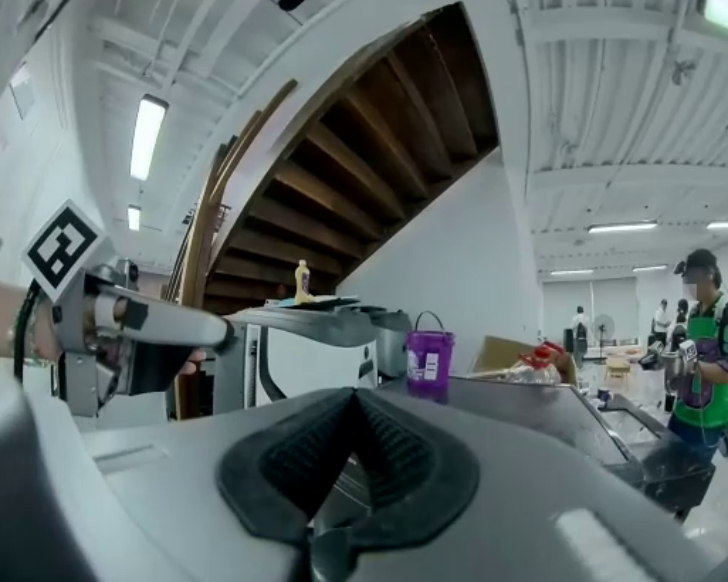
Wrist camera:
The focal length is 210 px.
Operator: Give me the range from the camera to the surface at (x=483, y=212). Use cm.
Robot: 155.7 cm.
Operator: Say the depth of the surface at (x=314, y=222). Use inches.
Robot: 59.9 in.
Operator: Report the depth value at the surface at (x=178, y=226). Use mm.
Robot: 2998 mm.
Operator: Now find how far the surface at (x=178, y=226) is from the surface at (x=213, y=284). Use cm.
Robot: 286.6 cm.
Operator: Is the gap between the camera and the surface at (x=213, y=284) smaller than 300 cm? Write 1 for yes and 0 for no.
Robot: 1
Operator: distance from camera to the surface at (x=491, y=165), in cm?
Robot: 152.4 cm.
